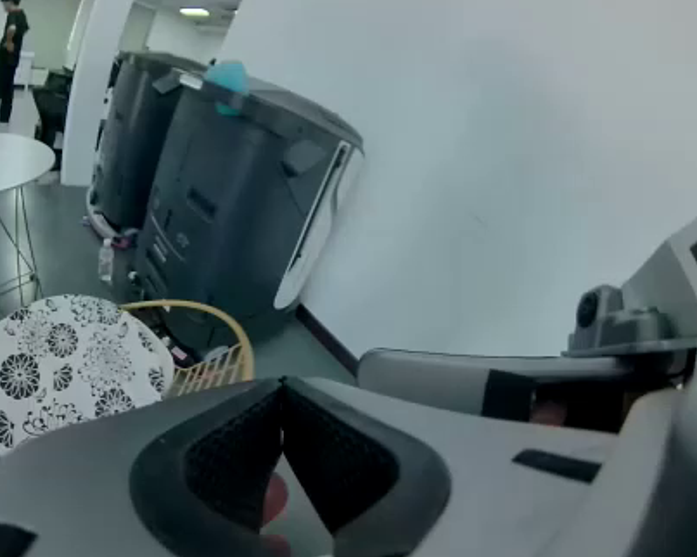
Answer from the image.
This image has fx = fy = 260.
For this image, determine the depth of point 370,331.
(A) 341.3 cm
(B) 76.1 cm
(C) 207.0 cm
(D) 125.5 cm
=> D
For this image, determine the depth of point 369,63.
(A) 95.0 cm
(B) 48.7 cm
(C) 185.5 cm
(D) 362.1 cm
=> A
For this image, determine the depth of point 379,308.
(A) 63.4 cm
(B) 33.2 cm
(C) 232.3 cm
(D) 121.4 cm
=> D
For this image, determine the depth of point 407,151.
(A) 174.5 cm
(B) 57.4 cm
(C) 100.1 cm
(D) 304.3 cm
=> C
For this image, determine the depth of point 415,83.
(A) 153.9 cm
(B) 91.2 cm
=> B
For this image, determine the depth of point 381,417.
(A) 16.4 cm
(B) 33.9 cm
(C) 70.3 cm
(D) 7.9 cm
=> D
